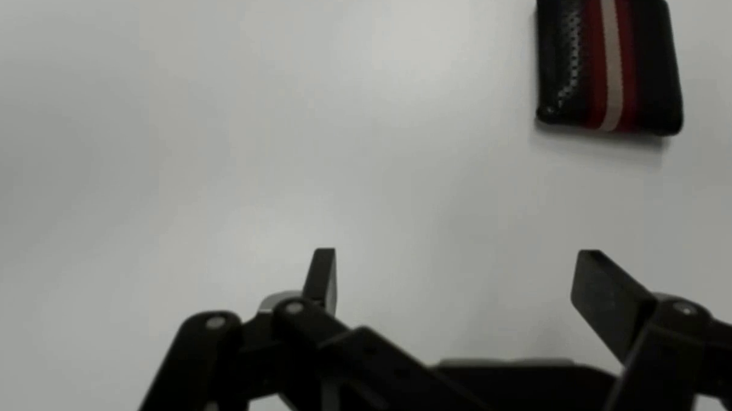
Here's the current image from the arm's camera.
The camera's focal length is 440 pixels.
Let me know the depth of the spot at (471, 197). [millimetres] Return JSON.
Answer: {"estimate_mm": 282}
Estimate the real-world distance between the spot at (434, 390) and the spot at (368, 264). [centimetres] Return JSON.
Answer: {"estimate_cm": 19}
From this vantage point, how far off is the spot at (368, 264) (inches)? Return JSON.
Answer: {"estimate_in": 10}
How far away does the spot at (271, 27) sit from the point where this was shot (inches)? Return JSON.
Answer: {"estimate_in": 12}
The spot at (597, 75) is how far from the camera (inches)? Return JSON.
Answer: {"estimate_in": 11}
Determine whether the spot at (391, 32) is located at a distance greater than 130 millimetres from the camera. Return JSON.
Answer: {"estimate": true}
